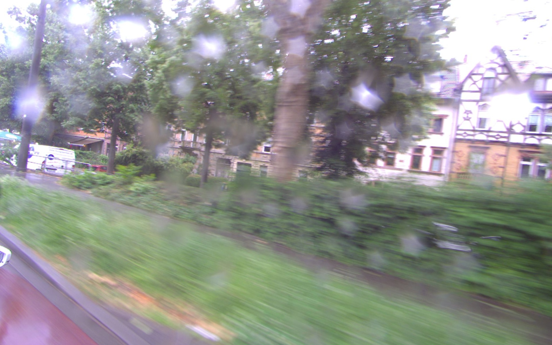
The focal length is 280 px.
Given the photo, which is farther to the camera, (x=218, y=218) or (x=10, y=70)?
(x=10, y=70)

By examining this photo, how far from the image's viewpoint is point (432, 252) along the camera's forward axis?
5.01 m

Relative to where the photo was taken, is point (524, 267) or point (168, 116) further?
point (168, 116)

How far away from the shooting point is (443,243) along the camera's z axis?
5081 mm

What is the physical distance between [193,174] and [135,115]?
11691 mm

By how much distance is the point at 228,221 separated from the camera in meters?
6.86

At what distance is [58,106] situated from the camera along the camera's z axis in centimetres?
2568

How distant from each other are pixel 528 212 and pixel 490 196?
0.70m

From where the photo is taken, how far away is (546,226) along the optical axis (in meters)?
4.29

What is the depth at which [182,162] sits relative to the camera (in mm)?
34102

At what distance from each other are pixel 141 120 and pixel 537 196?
2550cm

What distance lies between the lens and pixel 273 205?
6.31 metres

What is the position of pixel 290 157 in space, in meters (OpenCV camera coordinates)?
(0.32, -0.51, 6.64)

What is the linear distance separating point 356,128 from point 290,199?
1167 centimetres

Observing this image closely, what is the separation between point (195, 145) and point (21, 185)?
3055 cm

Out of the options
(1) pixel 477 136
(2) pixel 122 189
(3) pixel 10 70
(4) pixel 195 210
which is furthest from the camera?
(3) pixel 10 70

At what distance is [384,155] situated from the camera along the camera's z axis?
683 inches

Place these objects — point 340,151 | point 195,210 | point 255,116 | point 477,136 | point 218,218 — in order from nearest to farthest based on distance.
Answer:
point 218,218, point 195,210, point 340,151, point 255,116, point 477,136

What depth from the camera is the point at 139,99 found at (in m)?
24.4

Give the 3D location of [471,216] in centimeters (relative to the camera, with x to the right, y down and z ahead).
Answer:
(312, 56, 455)

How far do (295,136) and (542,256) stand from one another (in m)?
4.80

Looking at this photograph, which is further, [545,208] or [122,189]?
[122,189]

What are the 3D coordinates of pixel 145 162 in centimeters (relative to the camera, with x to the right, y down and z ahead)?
(-1520, -194, 3268)
